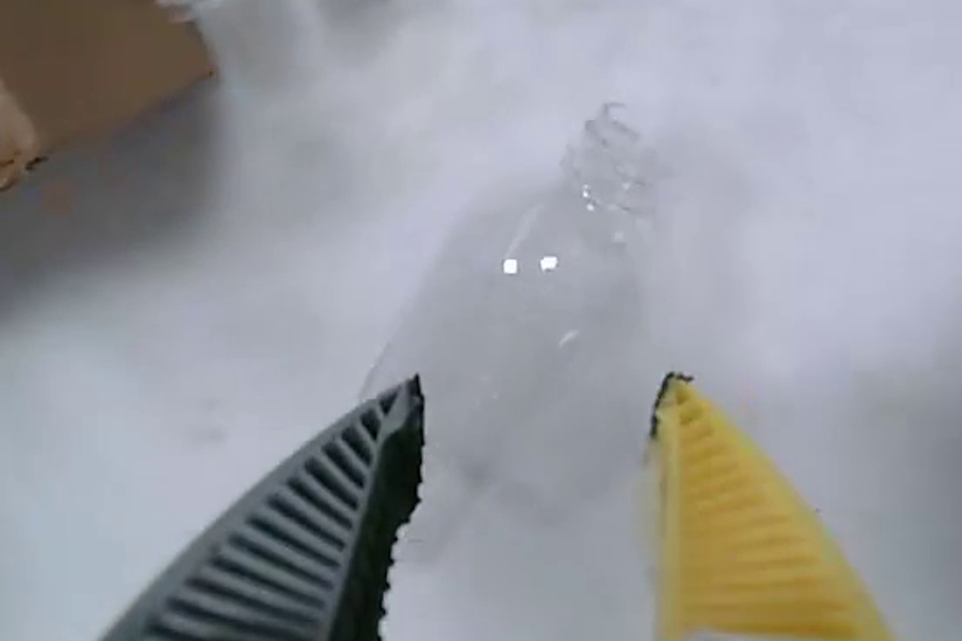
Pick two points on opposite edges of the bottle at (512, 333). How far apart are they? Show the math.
True span ≈ 6.6 cm
Opposite edges: (395, 334), (646, 332)
Span in the image = sqrt((646 - 395)^2 + (334 - 332)^2) = 251 px
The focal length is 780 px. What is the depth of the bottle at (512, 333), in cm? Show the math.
Distance from the camera = focal length * true span / span in the image = 780 * 6.6 / 251 = 20.5 cm
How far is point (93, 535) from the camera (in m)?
0.307
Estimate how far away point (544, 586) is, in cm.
24.2
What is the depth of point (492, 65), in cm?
16.6
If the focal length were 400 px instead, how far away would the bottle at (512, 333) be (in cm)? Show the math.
Distance from the camera = focal length * true span / span in the image = 400 * 6.6 / 251 = 10.5 cm
